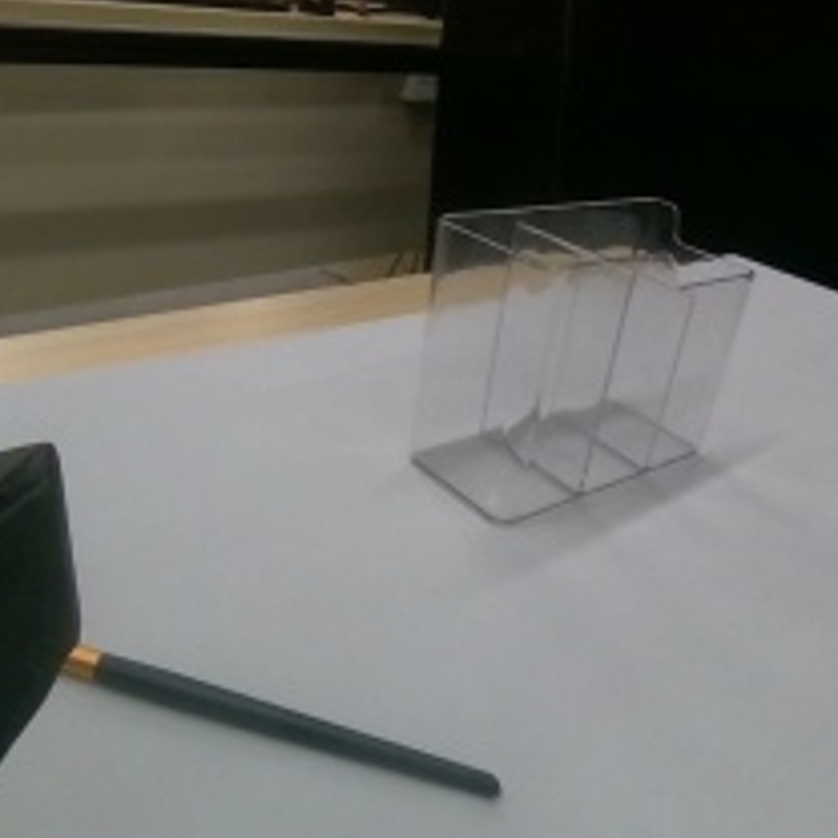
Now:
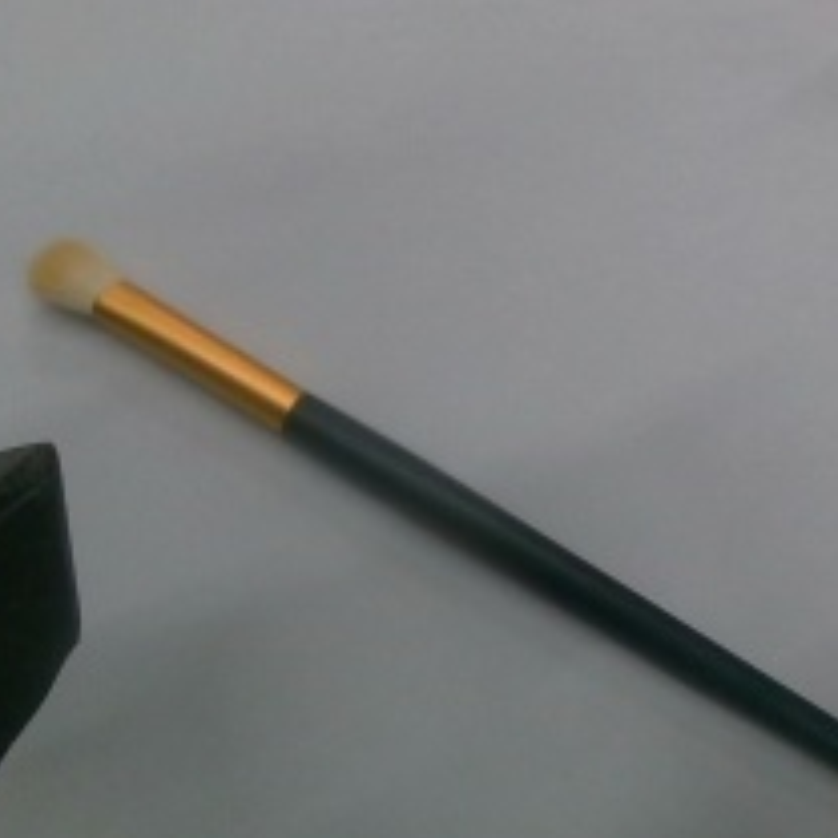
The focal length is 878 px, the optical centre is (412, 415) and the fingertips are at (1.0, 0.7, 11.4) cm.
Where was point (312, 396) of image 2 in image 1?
[110, 654]
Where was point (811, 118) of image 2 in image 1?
[388, 498]
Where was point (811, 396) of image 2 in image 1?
[397, 619]
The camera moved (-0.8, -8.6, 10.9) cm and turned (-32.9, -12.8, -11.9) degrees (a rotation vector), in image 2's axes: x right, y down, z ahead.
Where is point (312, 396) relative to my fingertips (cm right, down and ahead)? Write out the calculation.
In image 1: (110, 654)
Lens distortion: small
With the camera's turn undone = (110, 654) rotated by (32.9, 12.8, 11.9) degrees = (327, 91)
Shift in y = 91 - 396 = -305 px
Pixels from centre = 91 - 415 = -324 px
Depth = (focal length * move down - pixels from centre * move ahead) / shift = (878 * (-8.6) - (-324) * 10.9) / (-305) = (-7550.8 - (-3531.6)) / (-305) = -4019.2 / (-305) = 13.2 cm
Right of the camera = (x - centre x) * depth / focal length = (312 - 412) * 13.2 / 878 = -1.5 cm
Down from the camera = (y - centre y) * depth / focal length = (396 - 415) * 13.2 / 878 = -0.3 cm
Offset = (right, down, depth) - fingertips = (-1.5, -0.3, 13.2) - (1.0, 0.7, 11.4) = (-2.5, -1.0, 1.8) cm
Would closing now pinch that exact spot? no
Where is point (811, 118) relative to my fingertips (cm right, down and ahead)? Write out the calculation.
In image 1: (388, 498)
Lens distortion: small
With the camera's turn undone = (388, 498) rotated by (32.9, 12.8, 11.9) degrees = (640, -29)
Shift in x = 640 - 811 = -171 px
Pixels from centre = 640 - 412 = 228 px
Depth = (focal length * move right - pixels from centre * move ahead) / shift = (878 * (-0.8) - 228 * 10.9) / (-171) = (-702.4 - 2485.2) / (-171) = -3187.6 / (-171) = 18.6 cm
Right of the camera = (x - centre x) * depth / focal length = (811 - 412) * 18.6 / 878 = 8.5 cm
Down from the camera = (y - centre y) * depth / focal length = (118 - 415) * 18.6 / 878 = -6.3 cm
Offset = (right, down, depth) - fingertips = (8.5, -6.3, 18.6) - (1.0, 0.7, 11.4) = (7.5, -7.0, 7.2) cm
Would closing now pinch that exact spot? no
